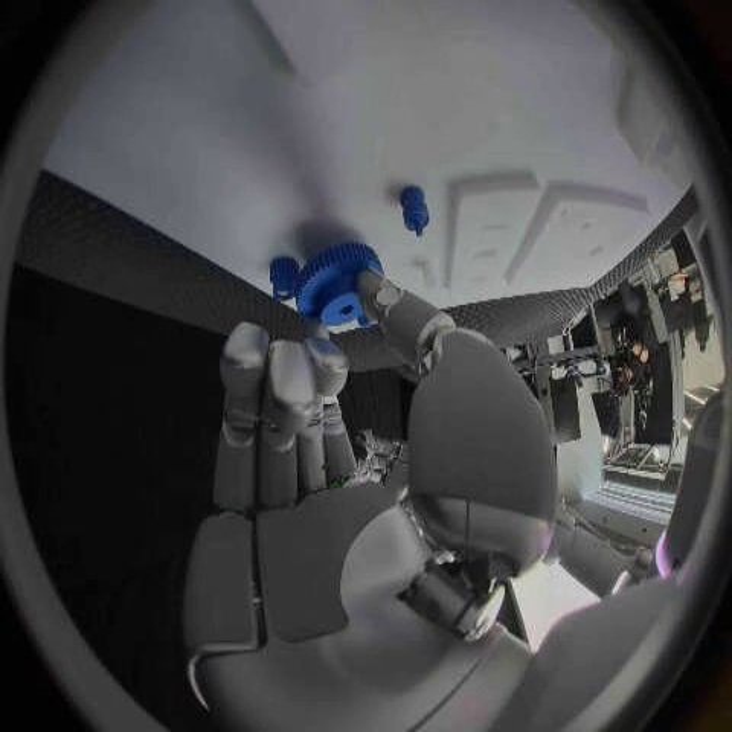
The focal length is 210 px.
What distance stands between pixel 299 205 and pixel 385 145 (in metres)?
0.051

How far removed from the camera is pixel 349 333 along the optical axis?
31.7cm

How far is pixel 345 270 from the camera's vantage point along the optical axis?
121mm

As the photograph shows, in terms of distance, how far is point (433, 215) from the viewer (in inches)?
4.27

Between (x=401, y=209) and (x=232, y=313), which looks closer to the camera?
(x=401, y=209)

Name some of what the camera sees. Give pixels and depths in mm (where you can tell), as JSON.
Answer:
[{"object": "small blue peg", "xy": [412, 206], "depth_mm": 89}, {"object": "gear", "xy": [339, 282]}]

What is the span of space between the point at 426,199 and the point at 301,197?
6.8 cm

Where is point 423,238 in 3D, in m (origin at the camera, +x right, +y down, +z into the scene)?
(0.044, -0.071, 0.128)

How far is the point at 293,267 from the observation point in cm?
13.5

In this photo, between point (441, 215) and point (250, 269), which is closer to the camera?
point (441, 215)

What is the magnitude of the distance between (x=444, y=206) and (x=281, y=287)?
0.113m

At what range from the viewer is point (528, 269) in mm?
149

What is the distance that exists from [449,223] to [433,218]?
0.037ft

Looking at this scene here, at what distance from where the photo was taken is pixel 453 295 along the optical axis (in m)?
0.212

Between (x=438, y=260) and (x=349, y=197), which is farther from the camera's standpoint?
(x=438, y=260)

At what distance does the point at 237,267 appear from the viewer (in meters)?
0.133

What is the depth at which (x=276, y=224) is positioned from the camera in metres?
0.105

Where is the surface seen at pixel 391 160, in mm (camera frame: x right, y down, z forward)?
(14, -76, 76)
